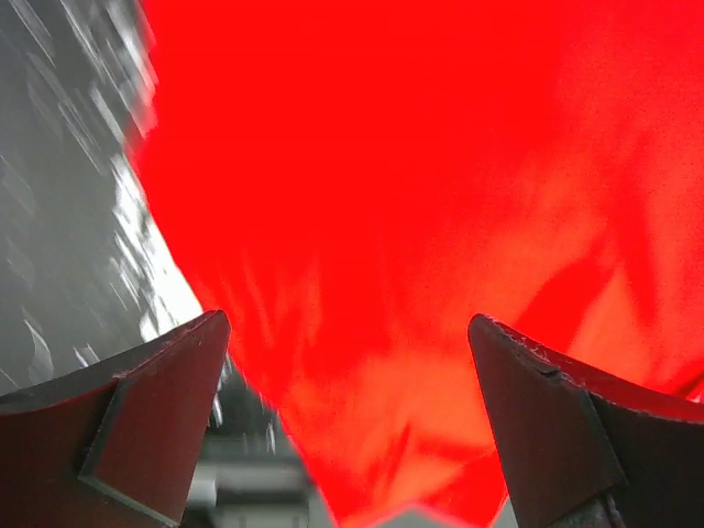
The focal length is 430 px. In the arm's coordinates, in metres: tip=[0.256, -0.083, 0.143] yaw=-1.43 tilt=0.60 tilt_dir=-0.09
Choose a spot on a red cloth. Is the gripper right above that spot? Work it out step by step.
Red cloth: pixel (370, 173)
Where the gripper would land: (320, 242)
Offset right in the picture ≈ 0.030 m
Offset up in the picture ≈ 0.042 m
Picture right, in the arm's axes = (cos(yaw), sin(yaw)) = (cos(-1.43), sin(-1.43)) = (0.140, -0.990)
Picture up, in the arm's axes = (-sin(yaw), cos(yaw)) = (0.990, 0.140)
Move = offset right · picture right + offset up · picture up = 0.030 · (0.140, -0.990) + 0.042 · (0.990, 0.140) = (0.046, -0.024) m
Target = tip + move = (0.256, -0.083) + (0.046, -0.024) = (0.302, -0.107) m
Distance to move = √(0.046² + (-0.024)²) = 0.052 m
Lined up (within 0.02 m)? 0.052 ≥ 0.02, so no
